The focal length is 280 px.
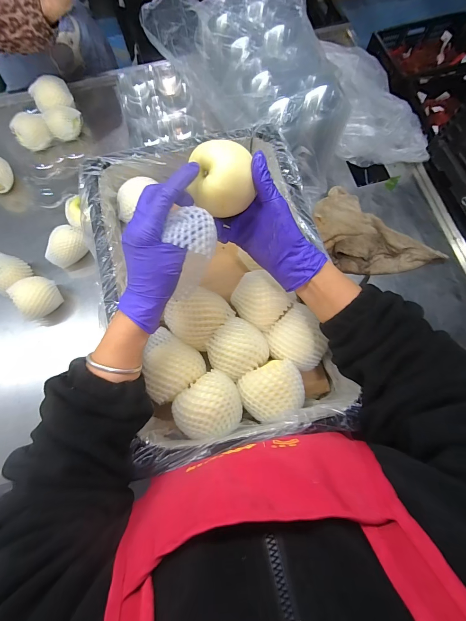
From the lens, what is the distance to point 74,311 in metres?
0.721

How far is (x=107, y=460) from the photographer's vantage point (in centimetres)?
30.0

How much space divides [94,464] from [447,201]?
3.009 ft

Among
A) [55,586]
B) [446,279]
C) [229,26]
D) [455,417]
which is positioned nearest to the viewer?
[55,586]

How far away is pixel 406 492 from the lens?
20.2cm

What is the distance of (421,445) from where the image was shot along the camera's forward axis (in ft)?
0.831

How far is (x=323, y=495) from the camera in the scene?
0.207 meters

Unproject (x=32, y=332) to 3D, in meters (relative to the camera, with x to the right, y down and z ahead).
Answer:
(-0.490, 0.054, 0.682)

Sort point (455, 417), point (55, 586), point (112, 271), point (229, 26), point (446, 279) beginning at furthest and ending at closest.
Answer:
point (446, 279), point (229, 26), point (112, 271), point (455, 417), point (55, 586)

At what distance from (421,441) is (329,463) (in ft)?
0.289

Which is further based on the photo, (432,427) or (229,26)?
(229,26)

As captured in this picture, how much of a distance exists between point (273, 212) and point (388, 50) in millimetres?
1982

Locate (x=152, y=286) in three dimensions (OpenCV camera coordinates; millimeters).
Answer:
(-89, -26, 311)

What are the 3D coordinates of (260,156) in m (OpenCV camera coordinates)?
(0.029, -0.168, 0.309)

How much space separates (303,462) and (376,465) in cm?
5.6

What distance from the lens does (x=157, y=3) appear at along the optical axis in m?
0.633

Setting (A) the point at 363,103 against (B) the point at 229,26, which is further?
(A) the point at 363,103

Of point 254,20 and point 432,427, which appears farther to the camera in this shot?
point 254,20

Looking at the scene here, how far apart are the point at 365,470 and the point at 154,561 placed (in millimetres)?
165

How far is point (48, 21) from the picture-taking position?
612 millimetres

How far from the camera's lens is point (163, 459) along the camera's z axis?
333mm

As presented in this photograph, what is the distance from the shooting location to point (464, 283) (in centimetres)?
71.7

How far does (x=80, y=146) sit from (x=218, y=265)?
0.639 metres
